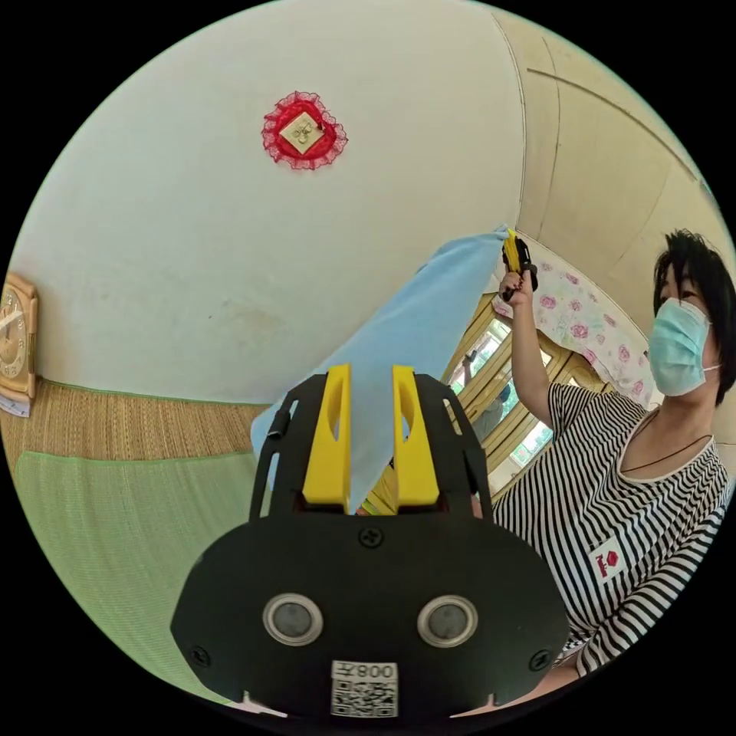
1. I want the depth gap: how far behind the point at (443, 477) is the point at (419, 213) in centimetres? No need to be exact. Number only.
84
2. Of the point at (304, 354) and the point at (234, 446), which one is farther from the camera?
point at (304, 354)
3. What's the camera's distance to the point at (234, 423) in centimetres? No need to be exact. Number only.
90
